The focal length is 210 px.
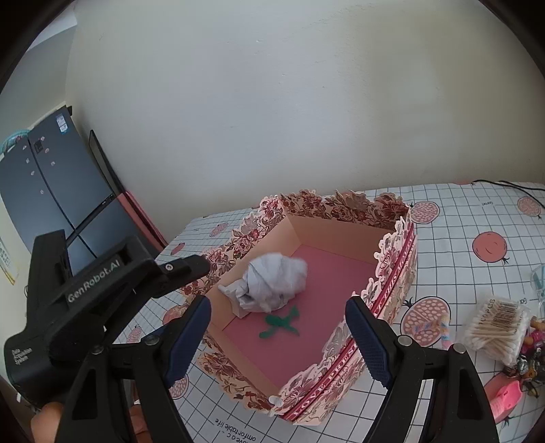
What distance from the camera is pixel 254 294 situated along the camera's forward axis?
274mm

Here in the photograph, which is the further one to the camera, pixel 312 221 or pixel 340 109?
pixel 340 109

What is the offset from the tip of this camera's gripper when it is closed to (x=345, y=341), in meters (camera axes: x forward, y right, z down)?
(0.005, 0.050, 0.037)

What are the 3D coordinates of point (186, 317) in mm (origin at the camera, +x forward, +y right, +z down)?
(87, -42, 36)

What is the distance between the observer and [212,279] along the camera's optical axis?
30.3 centimetres

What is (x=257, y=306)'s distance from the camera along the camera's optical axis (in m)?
0.284

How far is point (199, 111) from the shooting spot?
571mm

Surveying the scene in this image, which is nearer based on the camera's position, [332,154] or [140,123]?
[332,154]

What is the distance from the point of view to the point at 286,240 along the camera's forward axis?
0.380 meters

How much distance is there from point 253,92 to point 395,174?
0.422 m

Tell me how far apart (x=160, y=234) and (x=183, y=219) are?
0.577m

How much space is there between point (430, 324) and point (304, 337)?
16.2cm

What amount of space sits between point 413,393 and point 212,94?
717 mm

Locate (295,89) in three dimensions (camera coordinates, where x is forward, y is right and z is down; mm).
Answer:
(404, 47, -362)

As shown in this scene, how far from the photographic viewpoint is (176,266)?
0.411ft

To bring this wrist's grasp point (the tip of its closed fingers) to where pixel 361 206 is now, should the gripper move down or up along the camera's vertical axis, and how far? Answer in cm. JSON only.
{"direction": "up", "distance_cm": 7.9}

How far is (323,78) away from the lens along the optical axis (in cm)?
35.7

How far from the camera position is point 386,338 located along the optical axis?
0.072 m

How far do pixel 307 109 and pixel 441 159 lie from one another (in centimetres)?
34.2

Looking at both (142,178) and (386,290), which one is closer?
(386,290)

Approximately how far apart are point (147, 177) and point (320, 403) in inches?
51.73

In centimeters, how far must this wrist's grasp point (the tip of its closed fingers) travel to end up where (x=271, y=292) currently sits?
15.1

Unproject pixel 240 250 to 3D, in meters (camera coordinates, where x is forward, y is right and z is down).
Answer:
(0.327, -0.055, 0.016)

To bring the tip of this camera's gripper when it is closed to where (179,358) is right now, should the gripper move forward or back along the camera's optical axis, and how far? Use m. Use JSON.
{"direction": "back", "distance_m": 0.061}

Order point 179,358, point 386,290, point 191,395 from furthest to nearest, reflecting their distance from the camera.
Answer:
point 191,395 > point 386,290 > point 179,358

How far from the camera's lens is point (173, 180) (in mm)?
926

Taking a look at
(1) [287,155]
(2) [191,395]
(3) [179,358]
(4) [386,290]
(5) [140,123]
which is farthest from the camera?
(5) [140,123]
